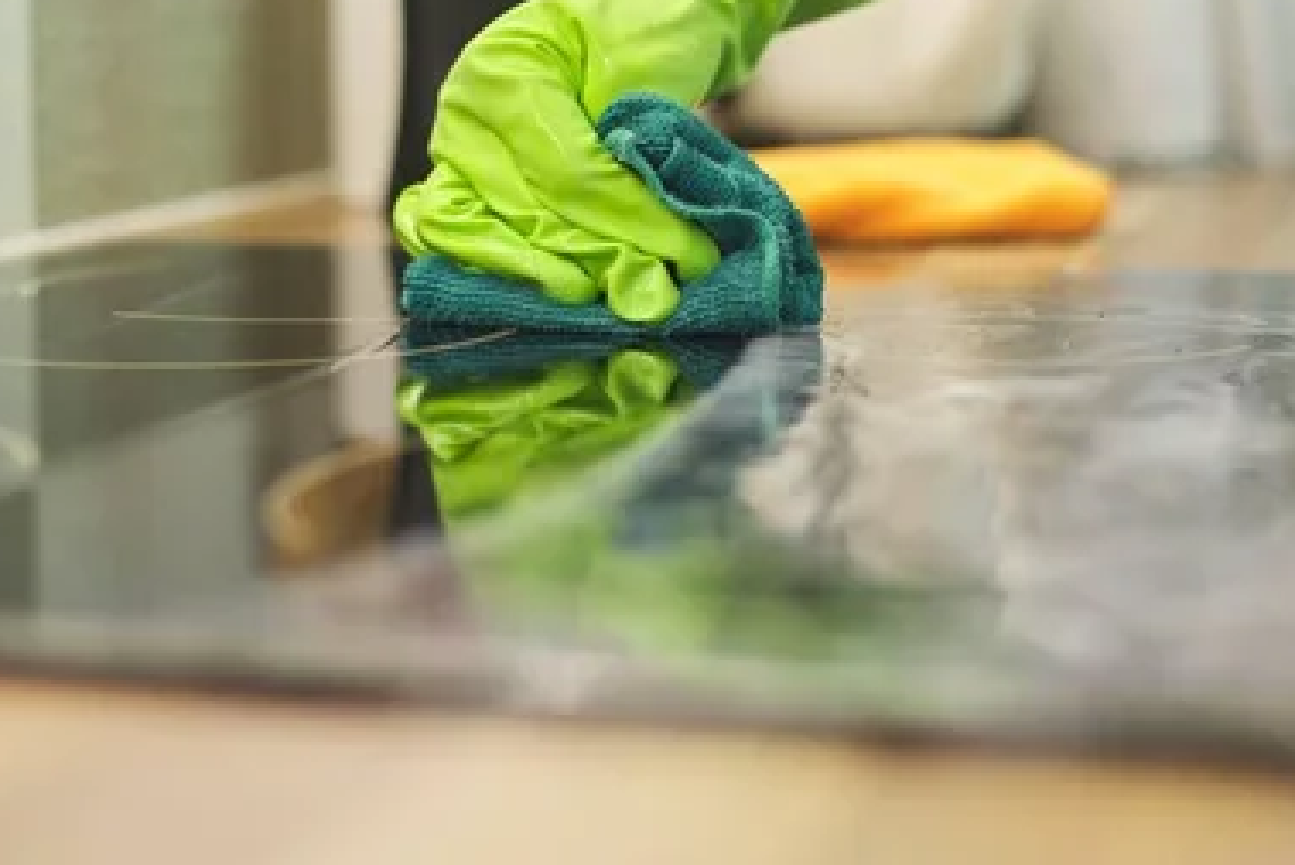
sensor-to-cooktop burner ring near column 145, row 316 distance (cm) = 150
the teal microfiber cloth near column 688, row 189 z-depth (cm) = 140
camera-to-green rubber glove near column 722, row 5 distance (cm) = 145
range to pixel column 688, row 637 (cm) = 103
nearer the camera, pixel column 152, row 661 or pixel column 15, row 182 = pixel column 152, row 661
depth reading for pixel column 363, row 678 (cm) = 101
